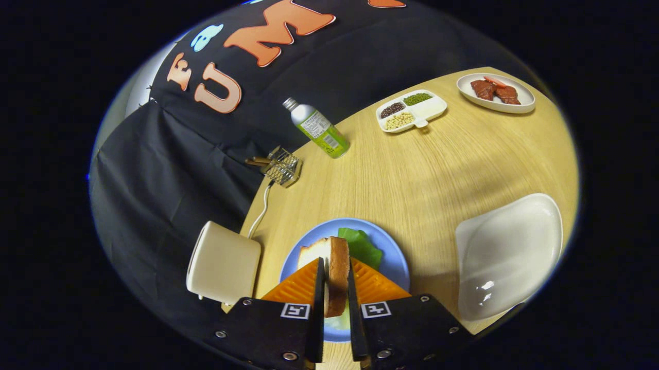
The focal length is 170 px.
1. Looking at this photo, what's the depth of the toaster @ (224,264)?
10.9 inches.
2. Looking at this photo, what's the depth of the metal bottle @ (318,128)?
13.6 inches.
3. Looking at this photo, what's the depth of the spot at pixel (436,96)?
10.1 inches.
4. Looking at this photo, what's the depth of the pale wooden table @ (437,169)?
8.1 inches.
